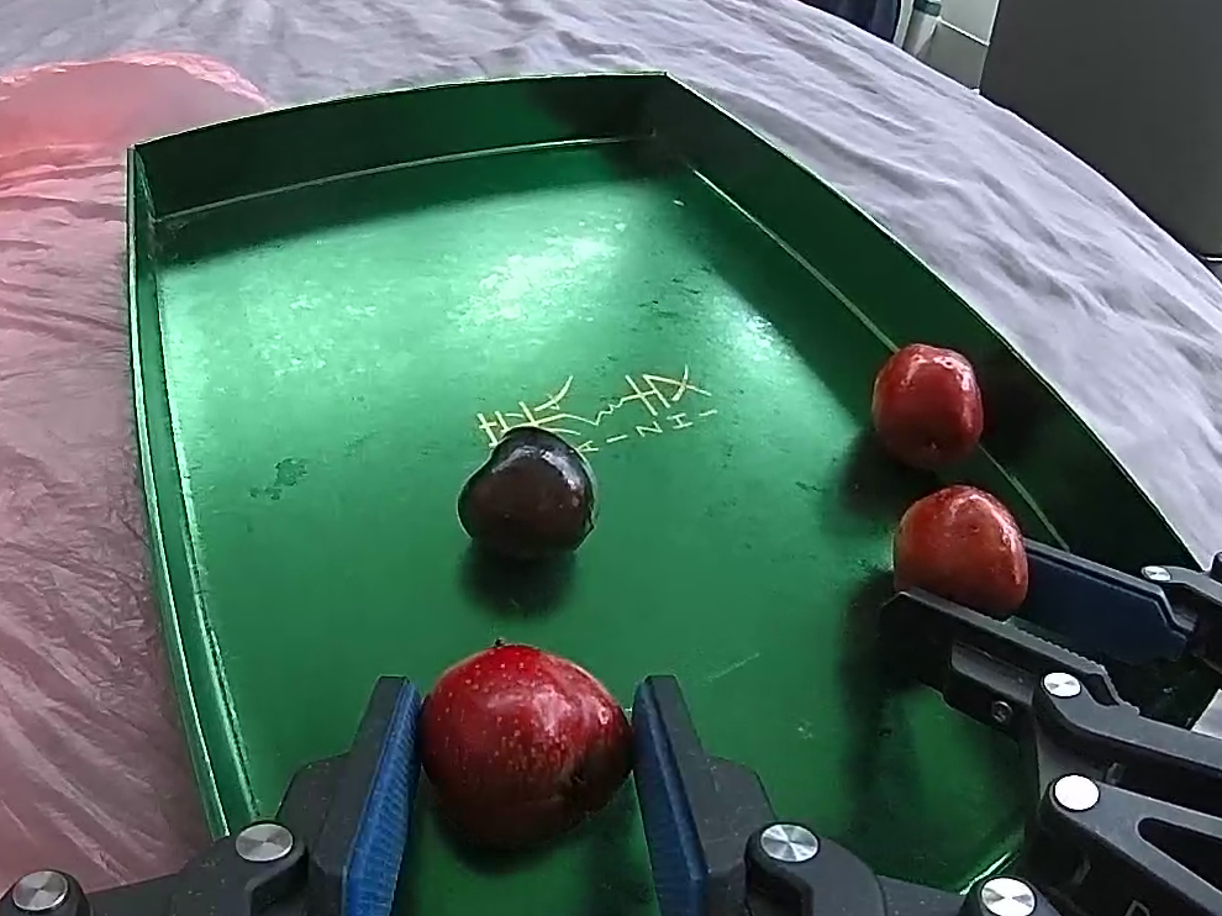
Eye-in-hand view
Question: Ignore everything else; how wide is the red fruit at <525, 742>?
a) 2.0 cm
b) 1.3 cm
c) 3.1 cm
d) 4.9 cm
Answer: c

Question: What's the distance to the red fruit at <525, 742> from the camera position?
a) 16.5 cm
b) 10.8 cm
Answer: b

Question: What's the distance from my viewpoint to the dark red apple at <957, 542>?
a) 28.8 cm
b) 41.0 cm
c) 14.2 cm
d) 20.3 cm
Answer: c

